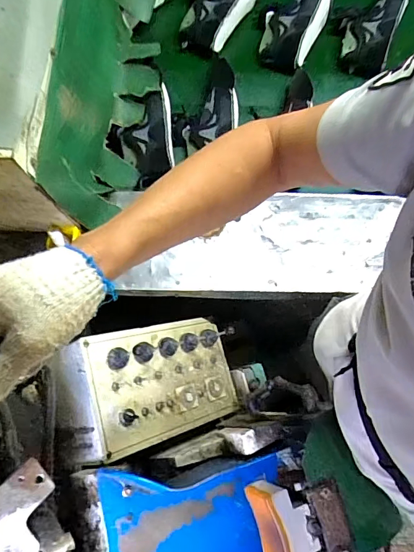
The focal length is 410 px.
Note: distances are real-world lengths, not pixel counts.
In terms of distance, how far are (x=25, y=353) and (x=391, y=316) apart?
292mm

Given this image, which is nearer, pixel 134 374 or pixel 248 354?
pixel 134 374

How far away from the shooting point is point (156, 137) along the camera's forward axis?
36.90 inches

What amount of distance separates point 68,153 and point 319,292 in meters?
0.588

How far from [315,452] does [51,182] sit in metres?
0.580

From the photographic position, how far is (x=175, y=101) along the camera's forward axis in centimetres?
102.3

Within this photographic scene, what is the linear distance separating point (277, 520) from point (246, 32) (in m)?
1.151

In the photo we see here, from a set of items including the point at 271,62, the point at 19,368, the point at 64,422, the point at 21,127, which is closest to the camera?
the point at 19,368

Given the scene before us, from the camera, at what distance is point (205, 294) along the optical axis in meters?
0.910

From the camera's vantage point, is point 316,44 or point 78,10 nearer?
point 78,10

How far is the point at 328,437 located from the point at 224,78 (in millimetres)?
891

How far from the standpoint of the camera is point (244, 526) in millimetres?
759

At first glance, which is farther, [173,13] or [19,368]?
[173,13]

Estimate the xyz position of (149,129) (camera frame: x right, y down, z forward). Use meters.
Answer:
(-0.130, -0.332, 0.922)

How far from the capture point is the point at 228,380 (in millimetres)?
947

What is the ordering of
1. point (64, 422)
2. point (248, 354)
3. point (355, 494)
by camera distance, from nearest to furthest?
point (355, 494)
point (64, 422)
point (248, 354)

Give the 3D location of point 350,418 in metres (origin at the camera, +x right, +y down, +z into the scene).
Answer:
(0.187, 0.185, 0.542)

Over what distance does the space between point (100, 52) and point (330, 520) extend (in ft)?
3.029

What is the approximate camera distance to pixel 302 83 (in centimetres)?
102.7

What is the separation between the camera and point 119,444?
29.20 inches

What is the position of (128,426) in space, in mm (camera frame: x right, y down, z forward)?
(-143, 274, 761)

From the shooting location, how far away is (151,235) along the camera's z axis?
360mm

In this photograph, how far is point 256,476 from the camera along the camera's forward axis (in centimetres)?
80.4
